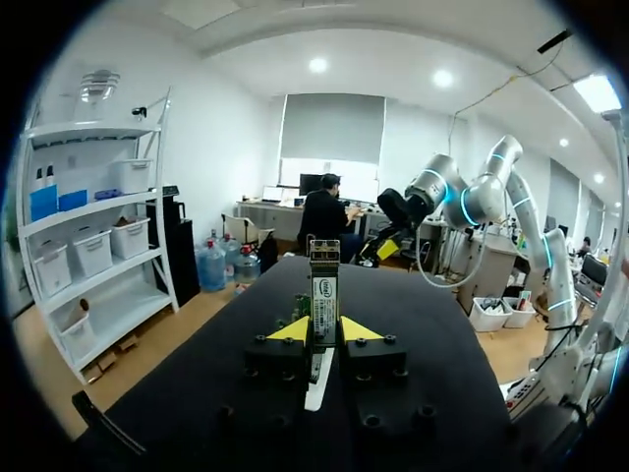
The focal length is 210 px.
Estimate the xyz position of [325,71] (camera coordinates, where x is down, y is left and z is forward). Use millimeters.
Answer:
(-2156, -21, 1985)

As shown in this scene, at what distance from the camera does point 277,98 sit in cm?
288.7

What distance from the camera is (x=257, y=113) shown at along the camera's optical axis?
268.2 centimetres

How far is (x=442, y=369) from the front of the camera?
12.65 inches

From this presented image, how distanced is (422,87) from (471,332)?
2897mm

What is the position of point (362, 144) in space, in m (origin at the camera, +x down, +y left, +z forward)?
(-1.449, -0.570, 2.834)

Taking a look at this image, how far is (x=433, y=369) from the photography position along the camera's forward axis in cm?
32.6

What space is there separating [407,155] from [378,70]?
1375 millimetres

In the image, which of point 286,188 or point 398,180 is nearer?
point 398,180

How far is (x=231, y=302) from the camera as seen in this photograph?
510mm

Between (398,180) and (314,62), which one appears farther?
(398,180)

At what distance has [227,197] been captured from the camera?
8.193 feet

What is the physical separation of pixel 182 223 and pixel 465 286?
9.385 feet

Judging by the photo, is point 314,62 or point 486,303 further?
point 314,62

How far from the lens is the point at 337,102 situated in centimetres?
271.7

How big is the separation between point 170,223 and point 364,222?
2261 mm

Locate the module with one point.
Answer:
(324, 289)

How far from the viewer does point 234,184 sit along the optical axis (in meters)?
2.576
